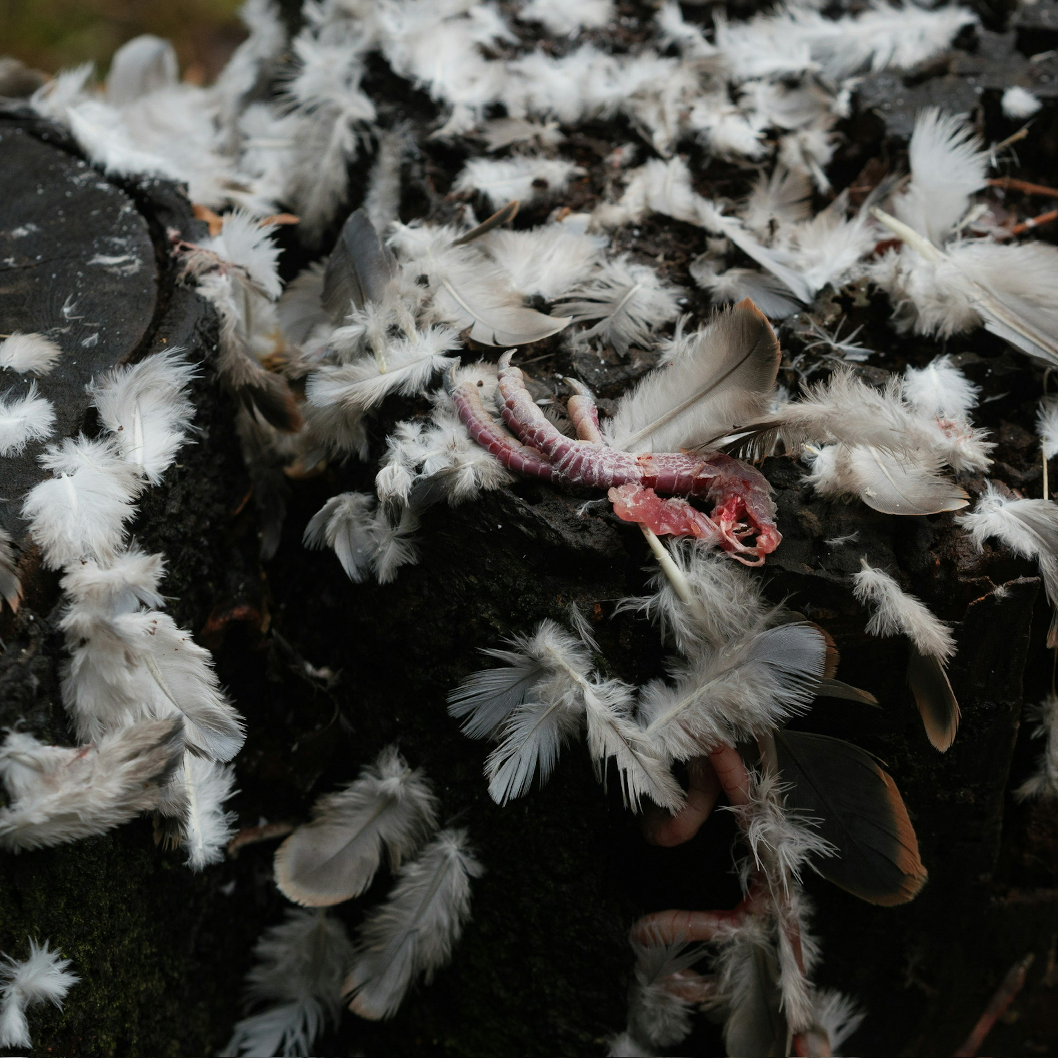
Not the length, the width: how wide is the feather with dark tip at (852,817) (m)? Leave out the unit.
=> 0.019
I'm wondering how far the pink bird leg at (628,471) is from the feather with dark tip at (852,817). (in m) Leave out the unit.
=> 0.072
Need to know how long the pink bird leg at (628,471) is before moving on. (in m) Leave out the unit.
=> 0.060
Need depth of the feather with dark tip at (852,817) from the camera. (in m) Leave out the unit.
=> 0.222
